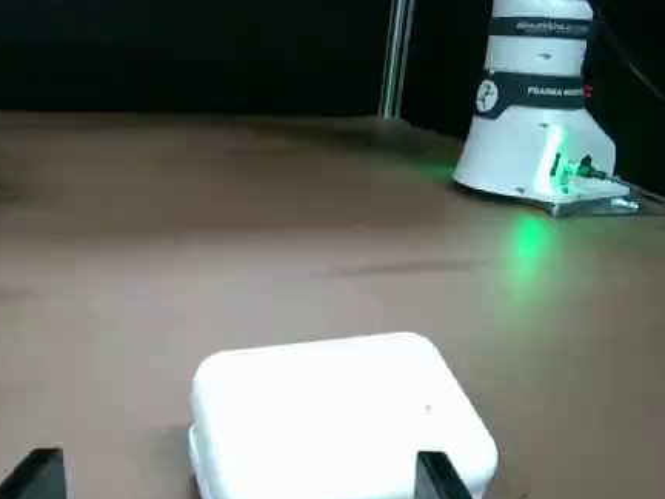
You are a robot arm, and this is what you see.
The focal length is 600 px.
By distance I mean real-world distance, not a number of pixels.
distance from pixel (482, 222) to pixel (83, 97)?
Around 88.0 cm.
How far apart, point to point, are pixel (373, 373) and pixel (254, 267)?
24.9 cm
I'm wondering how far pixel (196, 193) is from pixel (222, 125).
Close to 50.5 cm.
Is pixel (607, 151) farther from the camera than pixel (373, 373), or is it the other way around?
I'd go with pixel (607, 151).
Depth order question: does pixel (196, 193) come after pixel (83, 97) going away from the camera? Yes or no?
no
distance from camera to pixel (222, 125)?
About 113.6 cm.
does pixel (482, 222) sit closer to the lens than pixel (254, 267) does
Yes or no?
no
